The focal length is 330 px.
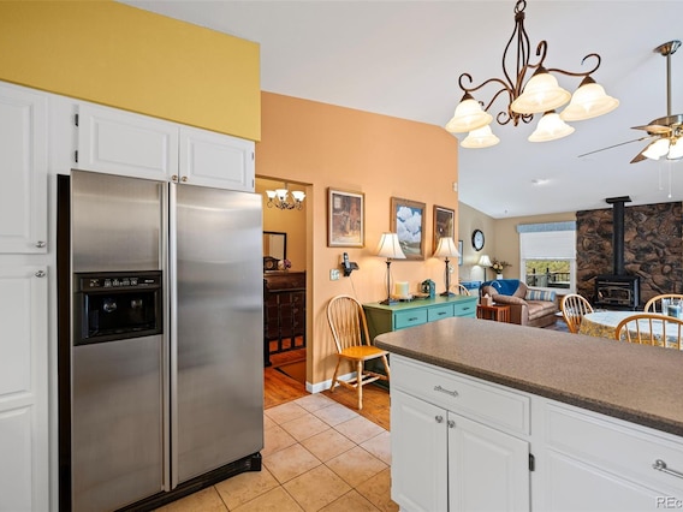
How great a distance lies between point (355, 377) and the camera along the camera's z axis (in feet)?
10.7

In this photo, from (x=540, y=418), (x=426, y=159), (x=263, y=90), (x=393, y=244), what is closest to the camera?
(x=540, y=418)

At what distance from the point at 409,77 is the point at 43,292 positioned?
2814 millimetres

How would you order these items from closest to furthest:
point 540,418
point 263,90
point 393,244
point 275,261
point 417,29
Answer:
1. point 540,418
2. point 417,29
3. point 263,90
4. point 393,244
5. point 275,261

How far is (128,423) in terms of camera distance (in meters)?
1.57

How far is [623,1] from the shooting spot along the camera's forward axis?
2.07m

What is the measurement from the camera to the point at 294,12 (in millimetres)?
1936

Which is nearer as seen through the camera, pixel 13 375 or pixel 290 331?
pixel 13 375

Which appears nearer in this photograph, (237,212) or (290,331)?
(237,212)

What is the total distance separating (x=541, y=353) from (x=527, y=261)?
24.4ft

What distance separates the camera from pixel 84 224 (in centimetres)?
146

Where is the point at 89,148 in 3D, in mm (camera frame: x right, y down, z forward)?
(-1197, -512, 1594)

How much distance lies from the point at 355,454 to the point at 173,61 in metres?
2.59

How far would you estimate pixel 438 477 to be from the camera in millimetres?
1350

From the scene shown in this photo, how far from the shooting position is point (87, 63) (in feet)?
5.21

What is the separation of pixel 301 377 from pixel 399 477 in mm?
2096

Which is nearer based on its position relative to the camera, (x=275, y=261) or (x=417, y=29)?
(x=417, y=29)

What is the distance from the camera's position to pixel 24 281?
1.43 metres

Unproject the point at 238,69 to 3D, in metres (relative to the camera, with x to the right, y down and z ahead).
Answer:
(-0.64, -1.16, 2.06)

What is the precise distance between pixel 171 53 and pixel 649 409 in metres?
2.52

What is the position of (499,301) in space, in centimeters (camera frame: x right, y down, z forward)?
(272, 77, 560)

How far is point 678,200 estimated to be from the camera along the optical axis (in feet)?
19.0

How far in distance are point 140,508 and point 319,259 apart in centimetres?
206
